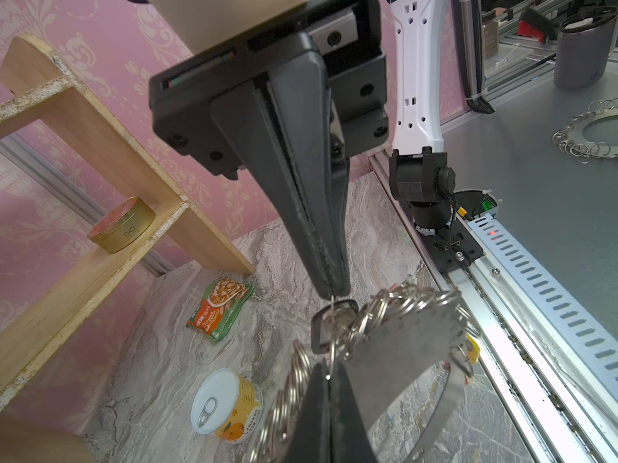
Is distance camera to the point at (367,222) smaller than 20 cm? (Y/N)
N.
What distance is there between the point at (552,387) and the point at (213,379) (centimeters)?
41.9 cm.
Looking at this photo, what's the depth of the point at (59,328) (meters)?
0.375 m.
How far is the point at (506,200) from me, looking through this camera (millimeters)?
416 mm.
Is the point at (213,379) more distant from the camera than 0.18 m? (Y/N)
Y.
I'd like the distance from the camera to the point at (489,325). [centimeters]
31.4 cm.
